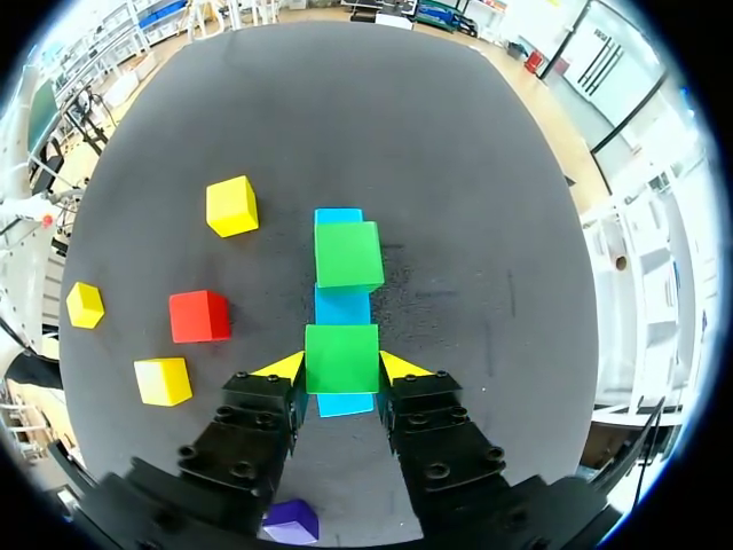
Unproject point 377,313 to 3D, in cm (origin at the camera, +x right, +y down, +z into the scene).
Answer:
(1.7, 3.1, 15.9)

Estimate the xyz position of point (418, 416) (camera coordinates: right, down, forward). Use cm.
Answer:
(2.1, 4.6, 6.2)

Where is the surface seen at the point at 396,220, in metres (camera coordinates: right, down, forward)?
(0.034, -0.035, 0.177)

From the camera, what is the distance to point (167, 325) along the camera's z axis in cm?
14.2

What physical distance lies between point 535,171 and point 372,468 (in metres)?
0.342

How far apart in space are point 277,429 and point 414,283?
5.18 inches

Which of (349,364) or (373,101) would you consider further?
(373,101)

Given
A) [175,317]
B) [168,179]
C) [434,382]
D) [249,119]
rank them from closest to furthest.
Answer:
[434,382] < [175,317] < [168,179] < [249,119]

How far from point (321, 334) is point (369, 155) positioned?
0.161m

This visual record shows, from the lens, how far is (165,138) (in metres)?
0.187

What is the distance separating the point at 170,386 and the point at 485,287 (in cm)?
23.7

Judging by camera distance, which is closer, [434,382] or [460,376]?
[434,382]

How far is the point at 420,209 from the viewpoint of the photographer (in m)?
0.181

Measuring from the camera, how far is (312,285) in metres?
0.160

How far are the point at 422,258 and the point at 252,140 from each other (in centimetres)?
18.1

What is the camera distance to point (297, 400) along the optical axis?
3.05 inches

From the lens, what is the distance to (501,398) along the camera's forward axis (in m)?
0.146

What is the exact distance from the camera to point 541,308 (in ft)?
0.550

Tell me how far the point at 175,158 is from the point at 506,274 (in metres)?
0.329

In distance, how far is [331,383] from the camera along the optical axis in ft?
0.279

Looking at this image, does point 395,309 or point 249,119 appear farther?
point 249,119

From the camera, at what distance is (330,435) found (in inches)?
5.27

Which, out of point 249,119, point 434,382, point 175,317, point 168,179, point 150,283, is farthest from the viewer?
point 249,119
